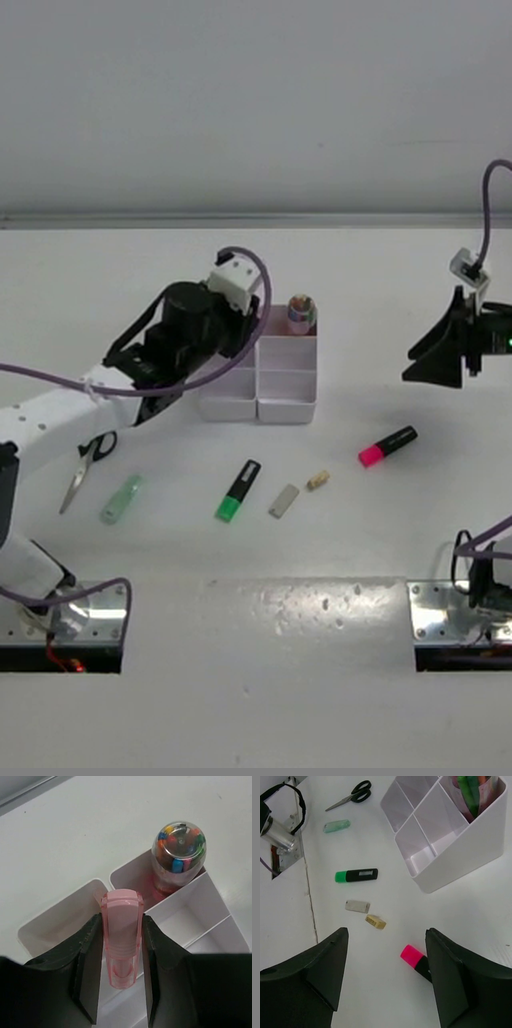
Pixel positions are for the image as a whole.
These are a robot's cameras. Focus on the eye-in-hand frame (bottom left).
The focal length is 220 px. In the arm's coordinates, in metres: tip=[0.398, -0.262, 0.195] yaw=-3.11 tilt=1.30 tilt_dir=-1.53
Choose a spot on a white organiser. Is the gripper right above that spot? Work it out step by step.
White organiser: at (215, 902)
Where the gripper would land: (122, 921)
Offset right in the picture ≈ 0.098 m
Offset up in the picture ≈ 0.050 m
Picture right, in the arm's axes = (cos(yaw), sin(yaw)) = (cos(-3.11), sin(-3.11)) = (-1.000, -0.032)
Picture up, in the arm's axes = (-sin(yaw), cos(yaw)) = (0.032, -1.000)
Move = offset right × picture right + offset up × picture up = 0.098 × (-1.000, -0.032) + 0.050 × (0.032, -1.000) = (-0.096, -0.053) m
Target = tip + move = (0.398, -0.262) + (-0.096, -0.053) = (0.302, -0.315) m
Distance to move = √((-0.096)² + (-0.053)²) = 0.110 m
Lined up (within 0.02 m)? 0.110 ≥ 0.02, so no
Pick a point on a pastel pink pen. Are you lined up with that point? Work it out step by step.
Pastel pink pen: at (121, 937)
Where the gripper would land: (122, 921)
Offset right in the picture ≈ 0.000 m
Offset up in the picture ≈ -0.011 m
Picture right, in the arm's axes = (cos(yaw), sin(yaw)) = (cos(-3.11), sin(-3.11)) = (-1.000, -0.032)
Picture up, in the arm's axes = (-sin(yaw), cos(yaw)) = (0.032, -1.000)
Move = offset right × picture right + offset up × picture up = 0.000 × (-1.000, -0.032) + (-0.011) × (0.032, -1.000) = (0.000, 0.011) m
Target = tip + move = (0.398, -0.262) + (0.000, 0.011) = (0.398, -0.251) m
Distance to move = √(0.000² + 0.011²) = 0.011 m
Lined up (within 0.02 m)? 0.011 < 0.02, so yes
